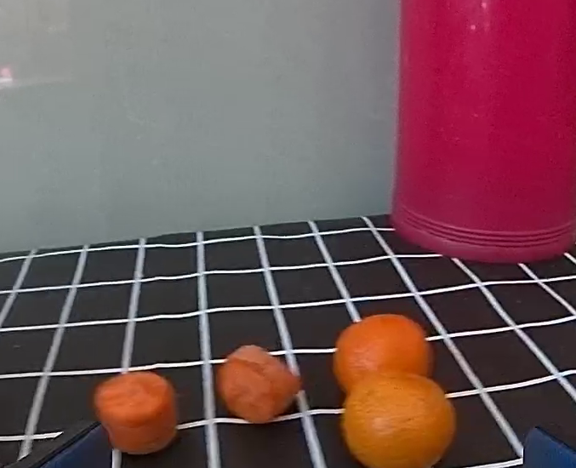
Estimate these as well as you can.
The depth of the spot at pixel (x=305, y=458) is 22.8 centimeters.
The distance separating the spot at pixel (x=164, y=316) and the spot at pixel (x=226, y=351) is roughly 5.1 centimeters.
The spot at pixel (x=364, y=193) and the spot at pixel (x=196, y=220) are 12.8 centimeters apart.
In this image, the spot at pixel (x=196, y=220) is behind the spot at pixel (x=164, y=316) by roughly 14.0 centimeters.
